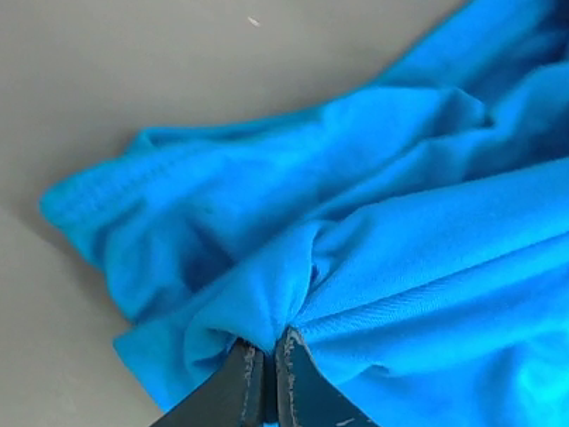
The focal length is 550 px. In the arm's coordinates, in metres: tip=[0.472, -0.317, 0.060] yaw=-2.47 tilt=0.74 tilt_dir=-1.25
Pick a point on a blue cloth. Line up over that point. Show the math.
Blue cloth: at (476, 229)
Where the gripper would land: (236, 308)
Error right in the picture ≈ 0.060 m
Error up in the picture ≈ 0.029 m
Picture right, in the arm's axes = (cos(yaw), sin(yaw)) = (cos(-2.47), sin(-2.47)) = (-0.783, -0.622)
Picture up, in the arm's axes = (-sin(yaw), cos(yaw)) = (0.622, -0.783)
Move = error right · picture right + error up · picture up = 0.060 · (-0.783, -0.622) + 0.029 · (0.622, -0.783) = (-0.029, -0.060) m
Target = tip + move = (0.472, -0.317) + (-0.029, -0.060) = (0.443, -0.377) m
Distance to move = √((-0.029)² + (-0.060)²) = 0.067 m
Already lined up (within 0.02 m)? 0.067 ≥ 0.02, so no
